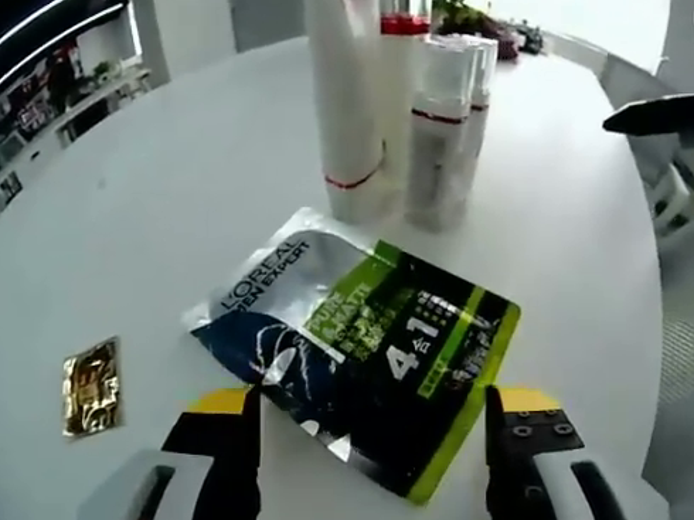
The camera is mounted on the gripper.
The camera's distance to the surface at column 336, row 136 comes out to fifteen centimetres.
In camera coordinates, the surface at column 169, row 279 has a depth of eighteen centimetres.
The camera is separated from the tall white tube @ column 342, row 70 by twelve centimetres.
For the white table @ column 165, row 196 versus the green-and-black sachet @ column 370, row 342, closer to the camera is the green-and-black sachet.
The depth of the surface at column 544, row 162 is twenty-five centimetres.
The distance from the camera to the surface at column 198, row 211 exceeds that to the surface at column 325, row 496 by thirteen centimetres.
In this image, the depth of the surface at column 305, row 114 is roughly thirty-four centimetres.
